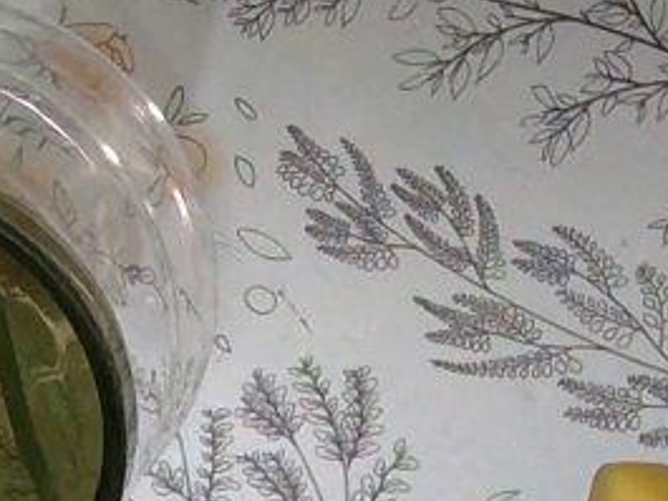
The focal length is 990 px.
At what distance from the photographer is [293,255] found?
19.5cm

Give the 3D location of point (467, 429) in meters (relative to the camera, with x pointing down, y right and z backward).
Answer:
(0.035, 0.026, -0.209)

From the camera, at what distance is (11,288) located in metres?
0.086

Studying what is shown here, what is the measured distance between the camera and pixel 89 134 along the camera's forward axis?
18.1 centimetres

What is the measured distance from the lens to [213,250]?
0.192 metres

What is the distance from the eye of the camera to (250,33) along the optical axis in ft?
0.592

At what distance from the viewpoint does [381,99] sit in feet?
0.613

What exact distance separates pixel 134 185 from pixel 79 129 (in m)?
0.015

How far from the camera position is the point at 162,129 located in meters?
0.184

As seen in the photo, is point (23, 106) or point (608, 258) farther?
point (608, 258)

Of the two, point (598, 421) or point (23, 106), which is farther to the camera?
point (598, 421)

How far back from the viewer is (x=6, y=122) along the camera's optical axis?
0.584 feet

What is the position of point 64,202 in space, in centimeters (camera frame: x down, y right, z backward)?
(-0.9, -5.1, -18.4)

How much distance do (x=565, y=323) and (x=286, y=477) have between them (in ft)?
0.209

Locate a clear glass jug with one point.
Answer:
(28, 144)

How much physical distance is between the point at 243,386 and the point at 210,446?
1.5cm

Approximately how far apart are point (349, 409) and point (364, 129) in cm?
5.7
